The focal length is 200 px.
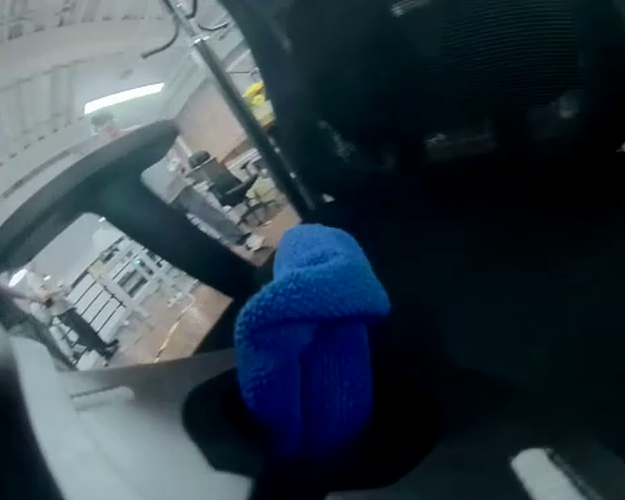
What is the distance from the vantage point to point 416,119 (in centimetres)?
17.0

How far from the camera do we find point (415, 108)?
16.4 cm

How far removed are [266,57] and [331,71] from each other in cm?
9.5

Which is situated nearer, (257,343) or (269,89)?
(257,343)

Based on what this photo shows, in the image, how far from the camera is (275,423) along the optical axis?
5.9 centimetres

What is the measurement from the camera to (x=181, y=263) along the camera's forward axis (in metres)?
0.211

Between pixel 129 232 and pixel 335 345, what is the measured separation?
23.0cm

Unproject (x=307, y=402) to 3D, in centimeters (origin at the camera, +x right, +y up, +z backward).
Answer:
(-0.2, -5.4, -6.3)

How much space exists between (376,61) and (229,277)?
0.295 metres

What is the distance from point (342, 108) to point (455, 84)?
12.2 cm

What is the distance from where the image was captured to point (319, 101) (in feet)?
0.663

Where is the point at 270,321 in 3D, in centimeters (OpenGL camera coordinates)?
(-1.3, -2.3, -6.2)

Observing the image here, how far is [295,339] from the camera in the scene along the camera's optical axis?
6.3cm

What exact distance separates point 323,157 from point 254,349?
0.839ft

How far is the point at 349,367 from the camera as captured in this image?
0.066 metres

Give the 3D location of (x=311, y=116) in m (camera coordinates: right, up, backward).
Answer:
(-0.001, 0.166, -0.220)

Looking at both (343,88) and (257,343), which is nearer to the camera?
(257,343)

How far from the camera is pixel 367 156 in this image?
0.227 m

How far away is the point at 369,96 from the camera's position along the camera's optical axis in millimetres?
176

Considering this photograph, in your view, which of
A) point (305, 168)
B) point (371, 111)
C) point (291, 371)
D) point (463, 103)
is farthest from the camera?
point (305, 168)

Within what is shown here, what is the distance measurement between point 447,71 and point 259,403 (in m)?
0.270

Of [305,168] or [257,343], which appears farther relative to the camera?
[305,168]

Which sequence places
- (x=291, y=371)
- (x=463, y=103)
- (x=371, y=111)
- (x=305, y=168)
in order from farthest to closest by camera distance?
(x=305, y=168) → (x=371, y=111) → (x=463, y=103) → (x=291, y=371)
